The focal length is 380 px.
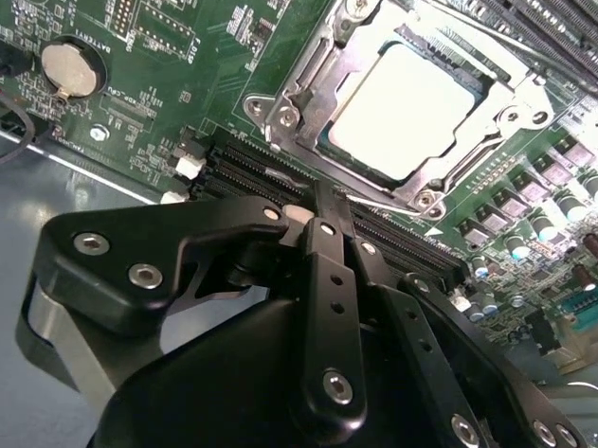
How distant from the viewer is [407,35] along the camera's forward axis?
12.4cm

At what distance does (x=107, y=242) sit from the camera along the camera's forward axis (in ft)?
0.243

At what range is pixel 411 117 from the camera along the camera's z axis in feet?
0.458

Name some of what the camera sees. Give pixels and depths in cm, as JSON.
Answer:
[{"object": "cpu", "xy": [408, 112], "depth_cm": 13.8}, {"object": "metal-framed socket", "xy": [280, 116], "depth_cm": 14.4}, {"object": "coin battery", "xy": [70, 71], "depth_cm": 13.9}]

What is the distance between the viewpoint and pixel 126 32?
0.135 meters

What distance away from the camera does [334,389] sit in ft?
0.204

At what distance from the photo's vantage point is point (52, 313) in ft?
0.230

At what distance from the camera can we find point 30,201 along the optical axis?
148 millimetres

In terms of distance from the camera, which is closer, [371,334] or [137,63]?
[371,334]

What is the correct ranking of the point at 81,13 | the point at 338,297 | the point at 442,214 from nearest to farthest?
1. the point at 338,297
2. the point at 81,13
3. the point at 442,214

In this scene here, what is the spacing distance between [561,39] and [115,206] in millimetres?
183

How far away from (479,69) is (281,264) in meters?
0.098

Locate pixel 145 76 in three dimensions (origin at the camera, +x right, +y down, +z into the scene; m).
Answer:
(-0.060, -0.057, 0.144)

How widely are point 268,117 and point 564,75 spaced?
0.108m

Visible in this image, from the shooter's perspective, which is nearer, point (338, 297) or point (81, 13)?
point (338, 297)

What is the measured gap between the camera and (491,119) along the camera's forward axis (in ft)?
0.470

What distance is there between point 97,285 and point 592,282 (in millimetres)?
217

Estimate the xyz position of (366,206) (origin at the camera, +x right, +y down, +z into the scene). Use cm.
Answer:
(3.2, -0.8, 17.8)
